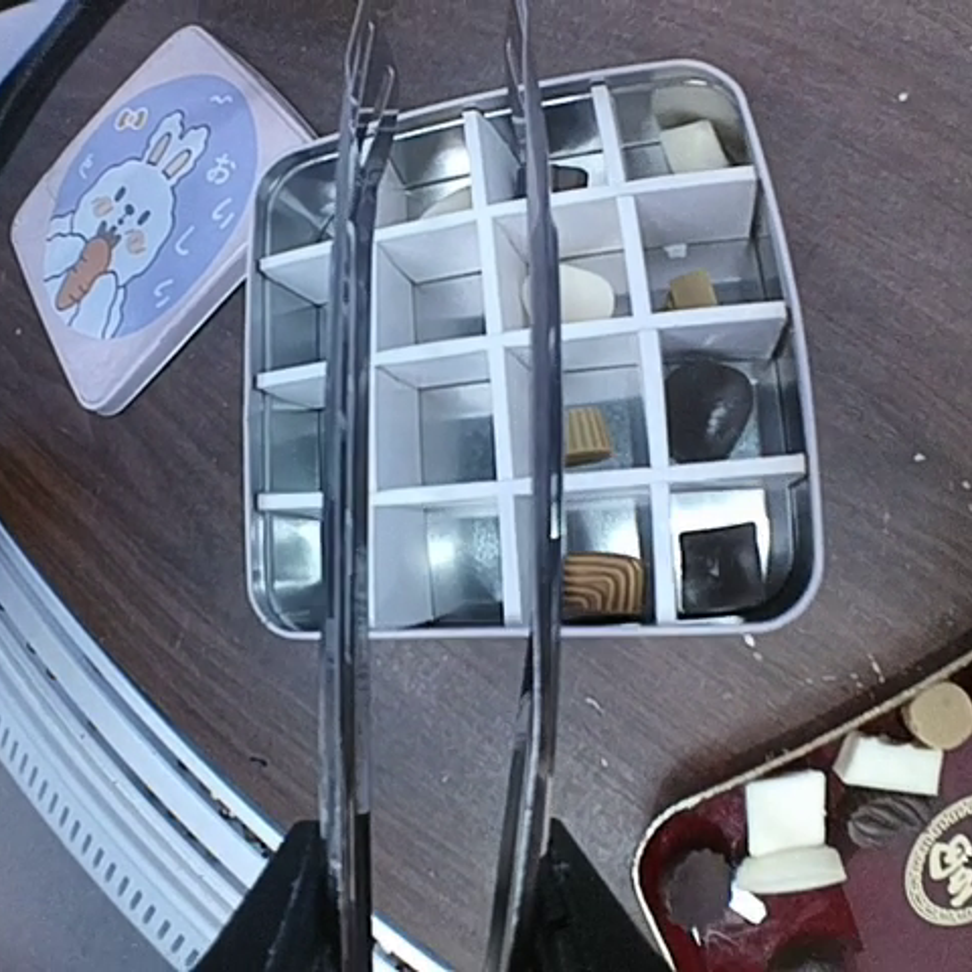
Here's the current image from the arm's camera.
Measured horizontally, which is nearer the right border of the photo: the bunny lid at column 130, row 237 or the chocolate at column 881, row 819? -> the chocolate
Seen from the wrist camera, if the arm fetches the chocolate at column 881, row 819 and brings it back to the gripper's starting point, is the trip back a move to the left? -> yes
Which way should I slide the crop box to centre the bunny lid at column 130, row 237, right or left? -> left
